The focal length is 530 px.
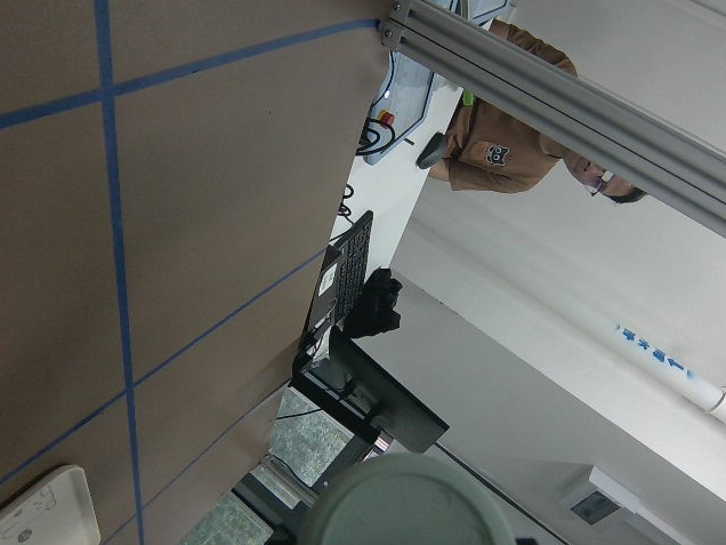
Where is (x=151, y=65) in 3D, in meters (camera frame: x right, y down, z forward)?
(-0.157, -0.153, 0.393)

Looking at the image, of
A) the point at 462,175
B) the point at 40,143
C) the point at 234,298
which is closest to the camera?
the point at 40,143

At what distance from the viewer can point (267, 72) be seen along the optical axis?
19.98 inches

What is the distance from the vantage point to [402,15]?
0.615 m

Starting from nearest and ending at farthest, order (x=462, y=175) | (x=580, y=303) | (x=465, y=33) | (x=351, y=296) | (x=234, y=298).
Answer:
(x=465, y=33)
(x=234, y=298)
(x=351, y=296)
(x=462, y=175)
(x=580, y=303)

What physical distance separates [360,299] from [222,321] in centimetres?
92.6

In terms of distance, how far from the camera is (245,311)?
78.9 cm

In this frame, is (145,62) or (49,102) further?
(145,62)

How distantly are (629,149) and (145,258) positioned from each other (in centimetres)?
50.8

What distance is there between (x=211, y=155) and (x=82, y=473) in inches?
17.28

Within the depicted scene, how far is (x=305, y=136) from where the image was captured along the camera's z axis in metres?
0.635

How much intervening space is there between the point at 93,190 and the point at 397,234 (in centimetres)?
126.8

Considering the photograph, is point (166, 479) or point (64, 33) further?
point (166, 479)

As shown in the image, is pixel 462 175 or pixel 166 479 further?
pixel 462 175

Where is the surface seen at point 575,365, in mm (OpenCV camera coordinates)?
(970, 422, 2414)

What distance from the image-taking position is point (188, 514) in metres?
1.158

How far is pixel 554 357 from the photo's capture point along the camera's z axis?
241.8 centimetres

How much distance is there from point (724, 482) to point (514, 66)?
7.856ft

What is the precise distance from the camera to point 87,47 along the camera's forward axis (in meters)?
0.343

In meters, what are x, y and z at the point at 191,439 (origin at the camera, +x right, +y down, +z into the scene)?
(-0.296, 0.287, 0.912)

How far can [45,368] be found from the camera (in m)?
0.494

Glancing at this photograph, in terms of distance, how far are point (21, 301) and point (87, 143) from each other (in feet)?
0.464

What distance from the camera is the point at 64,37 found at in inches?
12.84
